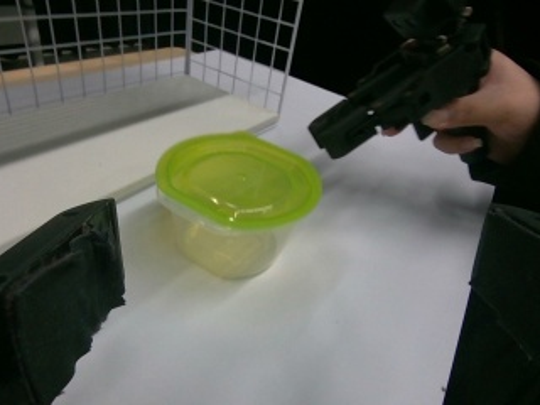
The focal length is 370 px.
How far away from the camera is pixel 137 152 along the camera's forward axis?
1.059 feet

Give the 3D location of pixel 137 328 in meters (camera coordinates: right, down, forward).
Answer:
(-0.074, 0.071, 0.204)

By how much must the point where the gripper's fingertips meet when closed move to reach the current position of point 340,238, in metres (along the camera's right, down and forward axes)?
(0.050, 0.022, 0.188)

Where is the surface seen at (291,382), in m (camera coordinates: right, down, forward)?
(0.011, 0.096, 0.195)

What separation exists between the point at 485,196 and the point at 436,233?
0.390 feet

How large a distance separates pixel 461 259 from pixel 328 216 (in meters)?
0.116

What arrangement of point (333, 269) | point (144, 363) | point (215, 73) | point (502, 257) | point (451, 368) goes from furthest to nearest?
point (215, 73) → point (333, 269) → point (451, 368) → point (144, 363) → point (502, 257)

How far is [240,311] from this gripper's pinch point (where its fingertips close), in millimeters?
130

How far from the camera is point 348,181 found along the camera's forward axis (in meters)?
0.378

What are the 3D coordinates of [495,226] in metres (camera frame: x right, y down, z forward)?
(0.050, 0.005, 0.083)

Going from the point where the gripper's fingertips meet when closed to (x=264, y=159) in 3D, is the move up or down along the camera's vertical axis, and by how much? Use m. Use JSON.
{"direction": "up", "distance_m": 0.039}

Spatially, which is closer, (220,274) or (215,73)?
(220,274)

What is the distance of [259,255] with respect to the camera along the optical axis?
0.766ft

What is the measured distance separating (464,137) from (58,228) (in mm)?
316

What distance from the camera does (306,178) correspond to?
9.74 inches

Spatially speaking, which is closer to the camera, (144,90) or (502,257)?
(502,257)

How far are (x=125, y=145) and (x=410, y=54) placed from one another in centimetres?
25.0

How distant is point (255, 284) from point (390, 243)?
0.129 meters

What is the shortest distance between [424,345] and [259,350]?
10.6 cm

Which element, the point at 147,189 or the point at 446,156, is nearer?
the point at 147,189

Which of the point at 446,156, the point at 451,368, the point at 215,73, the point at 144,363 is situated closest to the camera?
the point at 144,363

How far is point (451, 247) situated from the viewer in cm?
32.0

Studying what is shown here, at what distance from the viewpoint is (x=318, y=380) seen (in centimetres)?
19.9

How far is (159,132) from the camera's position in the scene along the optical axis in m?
0.357

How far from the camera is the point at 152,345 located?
0.197 metres

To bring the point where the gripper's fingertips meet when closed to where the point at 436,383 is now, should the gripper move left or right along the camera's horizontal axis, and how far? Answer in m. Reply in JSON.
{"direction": "right", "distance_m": 0.088}

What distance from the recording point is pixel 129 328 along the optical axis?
203 mm
